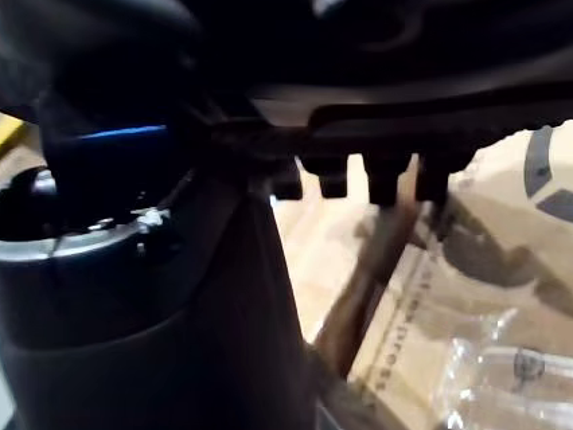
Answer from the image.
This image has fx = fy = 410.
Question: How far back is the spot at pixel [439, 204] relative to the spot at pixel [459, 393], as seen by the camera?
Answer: ~3.1 centimetres

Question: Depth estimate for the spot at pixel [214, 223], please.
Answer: ~6.2 centimetres

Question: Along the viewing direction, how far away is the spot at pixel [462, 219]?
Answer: ~12.6 centimetres

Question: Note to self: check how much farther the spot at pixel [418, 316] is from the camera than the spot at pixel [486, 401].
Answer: ~2.2 centimetres

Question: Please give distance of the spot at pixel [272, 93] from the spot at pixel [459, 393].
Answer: ~9.0 centimetres

